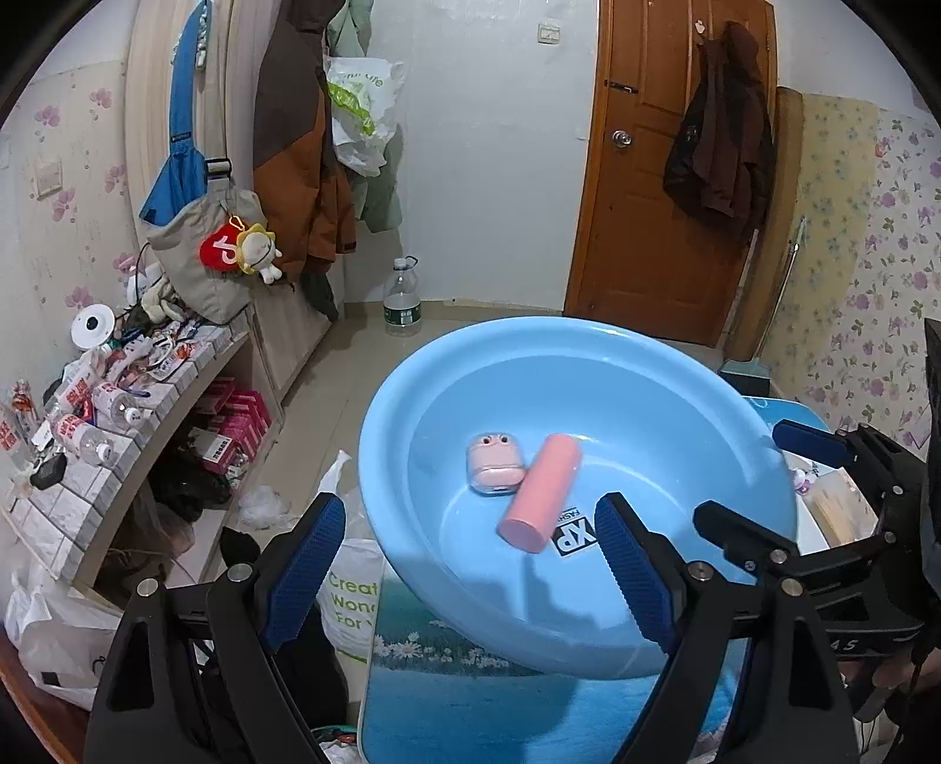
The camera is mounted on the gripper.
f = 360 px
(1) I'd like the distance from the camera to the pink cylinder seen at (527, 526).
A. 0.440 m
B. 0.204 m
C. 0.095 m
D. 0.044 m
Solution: B. 0.204 m
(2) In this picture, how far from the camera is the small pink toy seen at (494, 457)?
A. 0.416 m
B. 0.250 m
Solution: B. 0.250 m
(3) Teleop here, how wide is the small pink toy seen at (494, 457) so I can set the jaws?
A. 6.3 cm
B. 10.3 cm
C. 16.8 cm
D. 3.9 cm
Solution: D. 3.9 cm
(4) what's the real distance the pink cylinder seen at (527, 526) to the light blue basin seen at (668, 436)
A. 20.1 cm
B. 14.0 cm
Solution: B. 14.0 cm
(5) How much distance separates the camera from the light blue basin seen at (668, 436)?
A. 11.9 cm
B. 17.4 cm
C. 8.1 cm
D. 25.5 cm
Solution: D. 25.5 cm
